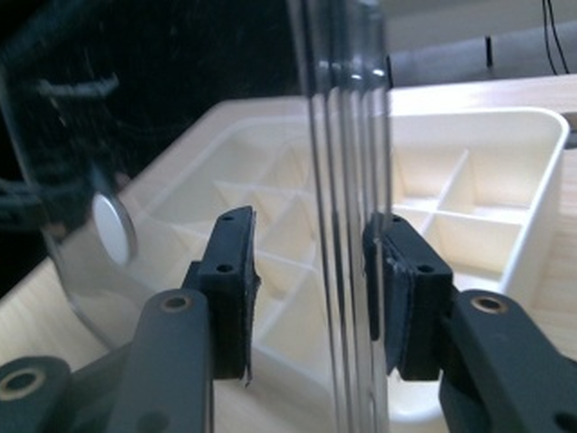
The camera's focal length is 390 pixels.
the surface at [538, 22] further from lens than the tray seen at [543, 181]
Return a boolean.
true

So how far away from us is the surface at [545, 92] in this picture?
approx. 36 cm

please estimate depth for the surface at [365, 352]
approx. 9 cm

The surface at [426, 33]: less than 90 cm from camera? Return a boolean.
false

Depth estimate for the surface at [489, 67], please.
approx. 163 cm

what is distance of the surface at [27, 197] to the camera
approx. 28 cm

